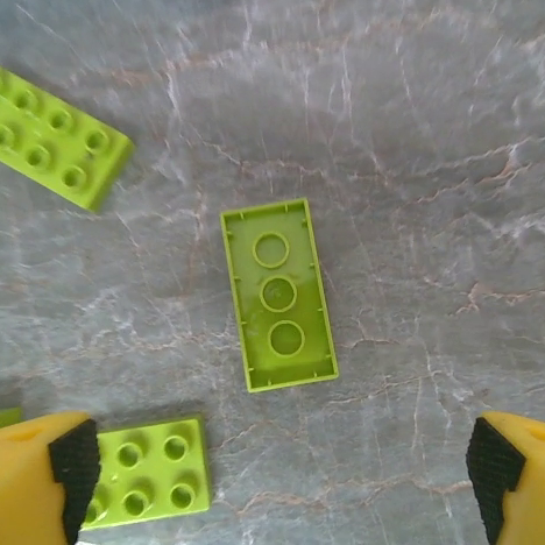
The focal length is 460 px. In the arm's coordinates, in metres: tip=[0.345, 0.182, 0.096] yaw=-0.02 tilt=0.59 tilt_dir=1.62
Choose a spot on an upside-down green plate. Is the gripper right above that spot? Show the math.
Upside-down green plate: at (277, 296)
Going straight down, the gripper lands at: (292, 388)
Error right in the image: about -0.005 m
Error up in the image: about 0.032 m
Image right, in the arm's axes = (cos(yaw), sin(yaw)) = (cos(-0.02), sin(-0.02)) = (1.000, -0.020)
Image up, in the arm's axes = (-sin(yaw), cos(yaw)) = (0.020, 1.000)
Move = error right * image right + error up * image up = -0.005 * (1.000, -0.020) + 0.032 * (0.020, 1.000) = (-0.004, 0.032) m
Target = tip + move = (0.345, 0.182) + (-0.004, 0.032) = (0.341, 0.214) m
Distance to move = sqrt((-0.004)^2 + 0.032^2) = 0.032 m
Lined up (within 0.02 m)? 0.032 >= 0.02, so no
